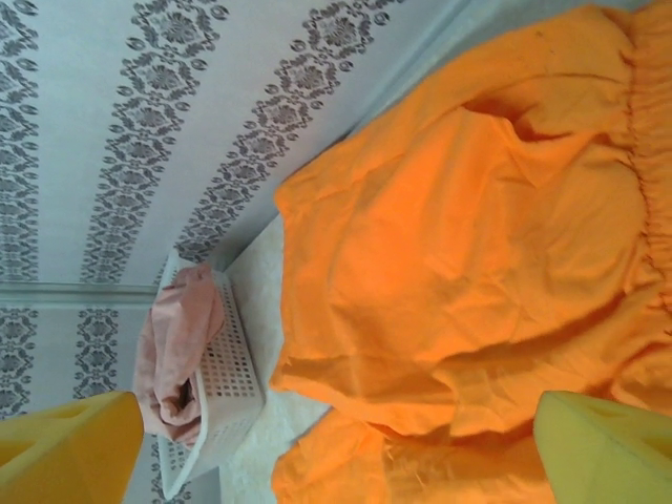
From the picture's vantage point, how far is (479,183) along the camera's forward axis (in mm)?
302

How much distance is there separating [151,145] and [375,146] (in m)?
0.269

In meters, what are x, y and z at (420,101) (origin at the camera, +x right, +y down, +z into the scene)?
(0.069, -0.128, 0.339)

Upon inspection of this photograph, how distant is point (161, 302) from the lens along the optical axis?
597mm

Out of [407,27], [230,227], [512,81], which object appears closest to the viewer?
[512,81]

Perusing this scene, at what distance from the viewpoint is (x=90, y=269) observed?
749mm

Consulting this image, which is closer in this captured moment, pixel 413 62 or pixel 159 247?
pixel 413 62

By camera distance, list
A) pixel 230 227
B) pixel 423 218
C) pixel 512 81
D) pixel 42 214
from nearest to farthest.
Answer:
pixel 512 81 → pixel 423 218 → pixel 42 214 → pixel 230 227

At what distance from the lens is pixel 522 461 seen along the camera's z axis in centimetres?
23.8

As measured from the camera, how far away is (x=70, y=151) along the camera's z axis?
0.471 metres

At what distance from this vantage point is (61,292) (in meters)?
0.784

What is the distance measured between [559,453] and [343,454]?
39.0 centimetres

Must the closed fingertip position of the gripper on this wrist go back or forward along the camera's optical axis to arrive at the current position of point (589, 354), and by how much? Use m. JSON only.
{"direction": "forward", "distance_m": 0.138}

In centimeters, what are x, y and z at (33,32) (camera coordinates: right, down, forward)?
(-25.1, -18.6, 33.9)

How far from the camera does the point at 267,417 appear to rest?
2.001 ft

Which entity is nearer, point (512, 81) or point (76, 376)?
point (512, 81)

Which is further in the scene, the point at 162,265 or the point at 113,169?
the point at 162,265

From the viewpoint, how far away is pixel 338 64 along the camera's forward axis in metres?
0.421

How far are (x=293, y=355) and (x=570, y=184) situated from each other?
1.152 ft

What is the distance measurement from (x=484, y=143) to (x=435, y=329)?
15.0 centimetres

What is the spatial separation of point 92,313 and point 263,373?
1.374ft

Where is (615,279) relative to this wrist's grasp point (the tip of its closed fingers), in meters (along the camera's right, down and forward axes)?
(0.152, -0.023, 0.130)

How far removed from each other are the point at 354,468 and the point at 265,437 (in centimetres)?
23.0

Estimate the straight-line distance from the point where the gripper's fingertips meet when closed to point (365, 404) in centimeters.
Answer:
27.8

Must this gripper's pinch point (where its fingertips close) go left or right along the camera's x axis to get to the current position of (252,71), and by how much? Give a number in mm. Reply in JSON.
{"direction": "left", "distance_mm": 84}

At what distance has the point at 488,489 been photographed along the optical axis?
9.34 inches

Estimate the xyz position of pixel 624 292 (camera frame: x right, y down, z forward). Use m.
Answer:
(0.156, 0.019, 0.221)
